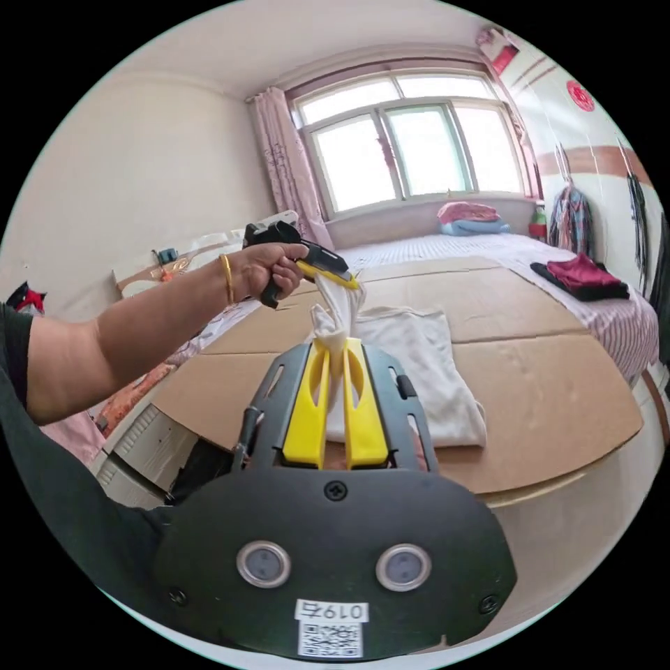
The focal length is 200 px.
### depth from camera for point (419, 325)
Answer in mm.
About 487 mm.

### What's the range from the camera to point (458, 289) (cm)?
Roughly 64.1 cm.

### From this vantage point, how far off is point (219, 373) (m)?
0.593 m from the camera.

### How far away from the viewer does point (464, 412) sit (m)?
It's about 0.250 m away.

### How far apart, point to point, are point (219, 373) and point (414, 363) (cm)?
That's roughly 59.8 cm.

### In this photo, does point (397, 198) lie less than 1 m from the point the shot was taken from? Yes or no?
No

